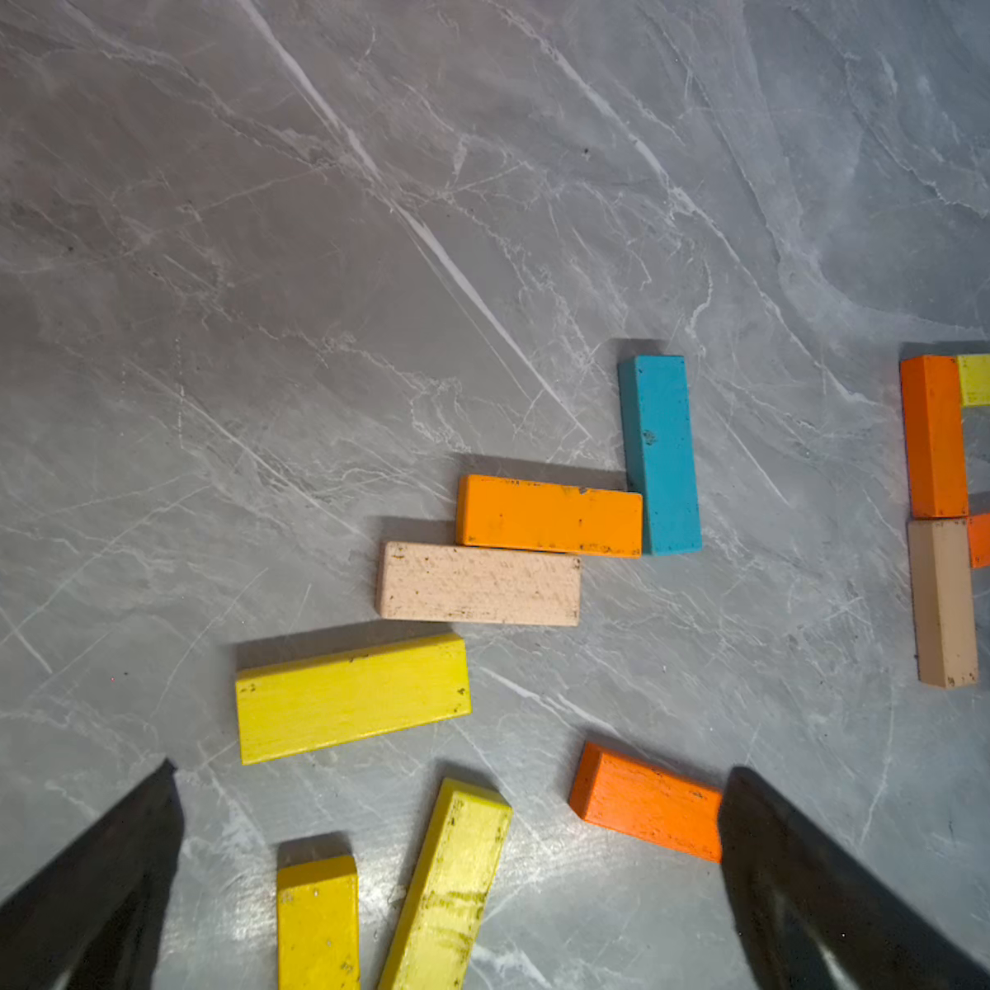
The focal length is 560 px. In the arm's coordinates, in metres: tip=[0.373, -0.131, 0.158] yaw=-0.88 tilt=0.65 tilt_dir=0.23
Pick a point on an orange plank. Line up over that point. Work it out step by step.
Orange plank: pixel (629, 799)
Where the gripper would land: (354, 662)
Error right in the image: about 0.123 m
Error up in the image: about -0.064 m
Image right, in the arm's axes = (cos(yaw), sin(yaw)) = (cos(-0.88), sin(-0.88)) = (0.637, -0.771)
Image up, in the arm's axes = (-sin(yaw), cos(yaw)) = (0.771, 0.637)
Move = error right * image right + error up * image up = 0.123 * (0.637, -0.771) + (-0.064) * (0.771, 0.637) = (0.029, -0.136) m
Target = tip + move = (0.373, -0.131) + (0.029, -0.136) = (0.402, -0.267) m
Length of the move = sqrt(0.029^2 + (-0.136)^2) = 0.139 m
Lined up before the move (within 0.02 m)? 0.139 >= 0.02, so no
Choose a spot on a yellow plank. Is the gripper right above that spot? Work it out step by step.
Yellow plank: pixel (316, 888)
Where the gripper would land: (354, 662)
Error right in the image: about -0.012 m
Error up in the image: about -0.076 m
Image right, in the arm's axes = (cos(yaw), sin(yaw)) = (cos(-0.88), sin(-0.88)) = (0.637, -0.771)
Image up, in the arm's axes = (-sin(yaw), cos(yaw)) = (0.771, 0.637)
Move = error right * image right + error up * image up = -0.012 * (0.637, -0.771) + (-0.076) * (0.771, 0.637) = (-0.066, -0.039) m
Target = tip + move = (0.373, -0.131) + (-0.066, -0.039) = (0.307, -0.170) m
Length of the move = sqrt((-0.066)^2 + (-0.039)^2) = 0.077 m
Lined up (within 0.02 m)? 0.077 >= 0.02, so no
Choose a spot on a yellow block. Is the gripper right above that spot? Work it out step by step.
Yellow block: pixel (459, 860)
Where the gripper would land: (354, 662)
Error right in the image: about 0.043 m
Error up in the image: about -0.076 m
Image right, in the arm's axes = (cos(yaw), sin(yaw)) = (cos(-0.88), sin(-0.88)) = (0.637, -0.771)
Image up, in the arm's axes = (-sin(yaw), cos(yaw)) = (0.771, 0.637)
Move = error right * image right + error up * image up = 0.043 * (0.637, -0.771) + (-0.076) * (0.771, 0.637) = (-0.031, -0.082) m
Target = tip + move = (0.373, -0.131) + (-0.031, -0.082) = (0.342, -0.213) m
Length of the move = sqrt((-0.031)^2 + (-0.082)^2) = 0.088 m
Lined up (within 0.02 m)? 0.088 >= 0.02, so no
